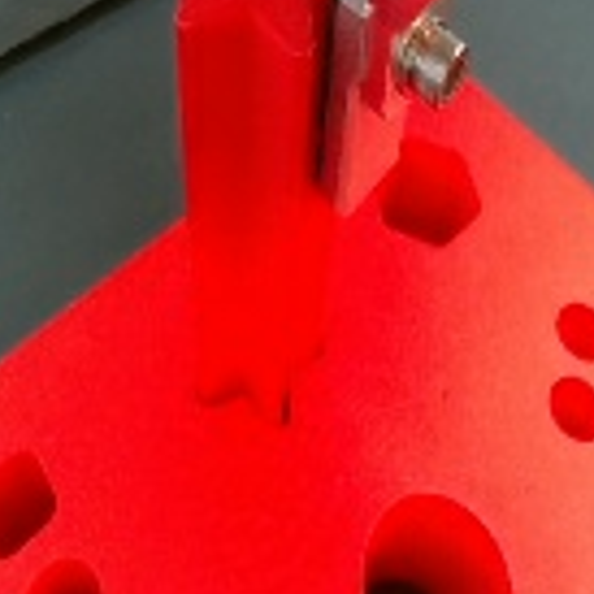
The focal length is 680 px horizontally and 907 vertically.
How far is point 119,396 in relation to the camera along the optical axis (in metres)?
0.184

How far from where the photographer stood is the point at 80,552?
0.165 m

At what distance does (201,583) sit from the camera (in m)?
0.163

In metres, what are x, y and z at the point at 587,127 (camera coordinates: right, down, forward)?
(0.131, -0.058, 0.311)

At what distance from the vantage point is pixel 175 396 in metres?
0.185

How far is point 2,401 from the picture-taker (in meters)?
0.181

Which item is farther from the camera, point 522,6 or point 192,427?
point 522,6

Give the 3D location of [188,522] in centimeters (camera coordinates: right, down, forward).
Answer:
(-2.7, 4.2, 17.0)

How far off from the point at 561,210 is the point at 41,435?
0.165 metres

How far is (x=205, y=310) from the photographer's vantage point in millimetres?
161

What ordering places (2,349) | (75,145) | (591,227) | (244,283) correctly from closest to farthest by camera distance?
(244,283), (591,227), (2,349), (75,145)

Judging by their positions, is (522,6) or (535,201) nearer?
(535,201)

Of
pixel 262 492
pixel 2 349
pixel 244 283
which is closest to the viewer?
pixel 244 283

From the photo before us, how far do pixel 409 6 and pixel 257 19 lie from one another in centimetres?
2.5

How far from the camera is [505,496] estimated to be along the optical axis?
0.177 metres

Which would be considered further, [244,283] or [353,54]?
[244,283]

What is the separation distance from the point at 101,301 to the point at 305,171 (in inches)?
3.54

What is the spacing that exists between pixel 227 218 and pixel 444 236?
0.127m

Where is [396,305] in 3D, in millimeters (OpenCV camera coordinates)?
(29, 2, 201)

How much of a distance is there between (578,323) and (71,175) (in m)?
0.201

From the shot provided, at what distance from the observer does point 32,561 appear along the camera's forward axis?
0.535 ft

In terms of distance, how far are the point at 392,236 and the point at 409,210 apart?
0.040m

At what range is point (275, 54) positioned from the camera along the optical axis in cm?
11.3
